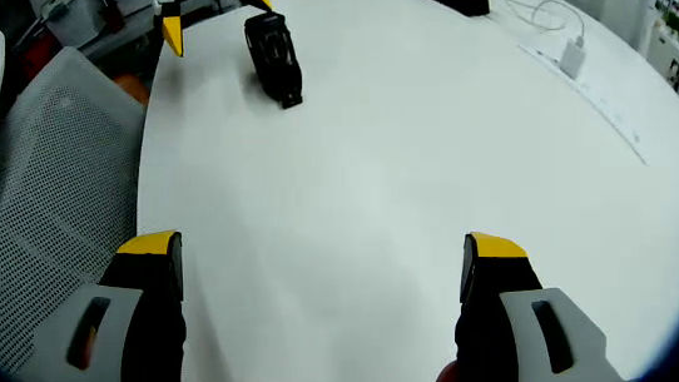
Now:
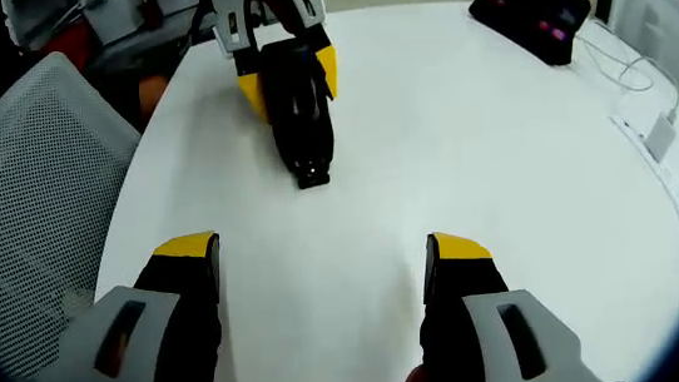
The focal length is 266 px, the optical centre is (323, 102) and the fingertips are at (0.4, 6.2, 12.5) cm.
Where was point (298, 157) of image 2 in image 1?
[282, 92]
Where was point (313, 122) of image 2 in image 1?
[289, 66]
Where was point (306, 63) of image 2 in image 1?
[277, 26]
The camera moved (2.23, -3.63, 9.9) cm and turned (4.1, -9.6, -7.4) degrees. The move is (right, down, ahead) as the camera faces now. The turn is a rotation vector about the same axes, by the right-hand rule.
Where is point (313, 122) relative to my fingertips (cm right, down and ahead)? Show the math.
Match in image 1: (289, 66)
Lens distortion: small
With the camera's turn undone = (289, 66) rotated by (-4.1, 9.6, 7.4) degrees = (337, 84)
Shift in y = 84 - 122 = -38 px
Pixels from centre = 84 - 102 = -18 px
Depth = (focal length * move down - pixels from centre * move ahead) / shift = (266 * (-3.63) - (-18) * 9.9) / (-38) = (-965.58 - (-178.2)) / (-38) = -787.38 / (-38) = 20.7 cm
Right of the camera = (x - centre x) * depth / focal length = (313 - 323) * 20.7 / 266 = -0.8 cm
Down from the camera = (y - centre y) * depth / focal length = (122 - 102) * 20.7 / 266 = 1.6 cm
From the fingertips = (right, down, depth) - fingertips = (-0.8, 1.6, 20.7) - (0.4, 6.2, 12.5) = (-1.2, -4.6, 8.2) cm
If I closed now, would that point be between the fingertips? no
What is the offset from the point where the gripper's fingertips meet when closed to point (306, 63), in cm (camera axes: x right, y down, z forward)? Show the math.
Match in image 1: (277, 26)
Lens distortion: small
With the camera's turn undone = (277, 26) rotated by (-4.1, 9.6, 7.4) degrees = (331, 45)
Shift in x = 331 - 306 = 25 px
Pixels from centre = 331 - 323 = 8 px
Depth = (focal length * move right - pixels from centre * move ahead) / shift = (266 * 2.23 - 8 * 9.9) / 25 = (593.18 - 79.2) / 25 = 513.98 / 25 = 20.6 cm
Right of the camera = (x - centre x) * depth / focal length = (306 - 323) * 20.6 / 266 = -1.3 cm
Down from the camera = (y - centre y) * depth / focal length = (63 - 102) * 20.6 / 266 = -3.0 cm
From the fingertips = (right, down, depth) - fingertips = (-1.3, -3.0, 20.6) - (0.4, 6.2, 12.5) = (-1.7, -9.2, 8.1) cm
If I closed now, would that point be between the fingertips? no
